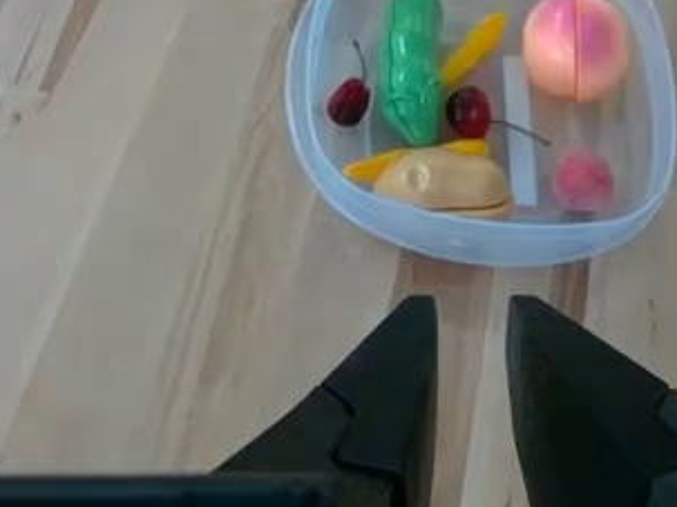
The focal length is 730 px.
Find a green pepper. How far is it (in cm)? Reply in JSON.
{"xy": [409, 88], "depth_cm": 32.8}
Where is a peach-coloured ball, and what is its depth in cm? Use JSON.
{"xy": [575, 30], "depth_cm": 33.7}
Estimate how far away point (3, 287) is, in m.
0.297
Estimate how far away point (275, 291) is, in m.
0.311
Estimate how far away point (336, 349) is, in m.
0.303
